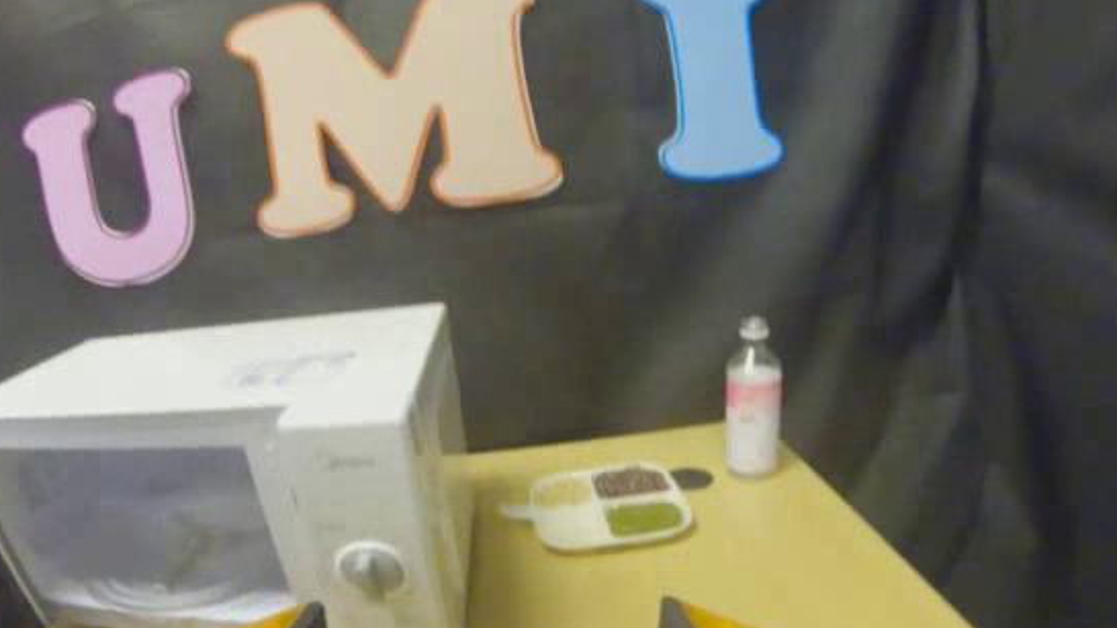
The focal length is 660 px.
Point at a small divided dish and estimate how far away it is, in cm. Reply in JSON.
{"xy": [602, 506], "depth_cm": 65.9}
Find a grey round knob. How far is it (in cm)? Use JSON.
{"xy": [371, 567], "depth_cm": 39.6}
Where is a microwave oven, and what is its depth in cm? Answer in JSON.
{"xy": [287, 471], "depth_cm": 38.4}
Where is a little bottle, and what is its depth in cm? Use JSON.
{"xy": [755, 397], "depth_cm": 66.5}
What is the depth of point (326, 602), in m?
0.423
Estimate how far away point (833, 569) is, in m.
0.511
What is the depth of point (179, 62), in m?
0.702
